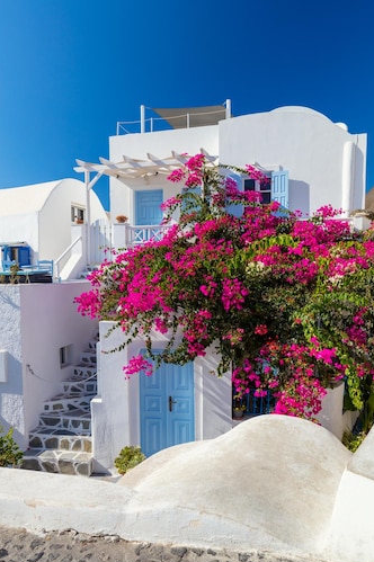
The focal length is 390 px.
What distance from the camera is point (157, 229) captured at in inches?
469

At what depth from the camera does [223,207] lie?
10227 mm

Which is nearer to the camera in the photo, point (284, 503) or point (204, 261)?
point (284, 503)

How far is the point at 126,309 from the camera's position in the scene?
258 inches

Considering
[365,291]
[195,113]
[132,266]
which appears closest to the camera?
[365,291]

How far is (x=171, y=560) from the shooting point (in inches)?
78.0

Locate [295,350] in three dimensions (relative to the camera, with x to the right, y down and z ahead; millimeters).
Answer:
(1673, 1077, 5903)

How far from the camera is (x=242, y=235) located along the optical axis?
322 inches

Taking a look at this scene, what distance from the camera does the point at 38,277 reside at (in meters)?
9.69

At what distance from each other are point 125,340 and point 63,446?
9.72 ft

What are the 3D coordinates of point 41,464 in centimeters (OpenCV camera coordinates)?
(-296, 372, 769)

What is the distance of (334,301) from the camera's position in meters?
5.84

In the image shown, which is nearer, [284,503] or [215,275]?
[284,503]

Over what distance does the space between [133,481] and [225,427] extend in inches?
154

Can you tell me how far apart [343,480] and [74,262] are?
11.0 m

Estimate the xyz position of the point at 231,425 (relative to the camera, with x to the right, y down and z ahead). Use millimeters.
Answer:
(787, 2553, 6731)

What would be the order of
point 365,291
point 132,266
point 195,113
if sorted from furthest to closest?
point 195,113 → point 132,266 → point 365,291

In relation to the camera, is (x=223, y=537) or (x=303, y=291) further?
(x=303, y=291)

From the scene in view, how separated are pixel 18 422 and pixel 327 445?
734 centimetres

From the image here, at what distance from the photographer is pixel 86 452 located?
7848 millimetres

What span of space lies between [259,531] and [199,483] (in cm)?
46

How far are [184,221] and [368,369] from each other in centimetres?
500

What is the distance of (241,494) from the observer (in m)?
2.20
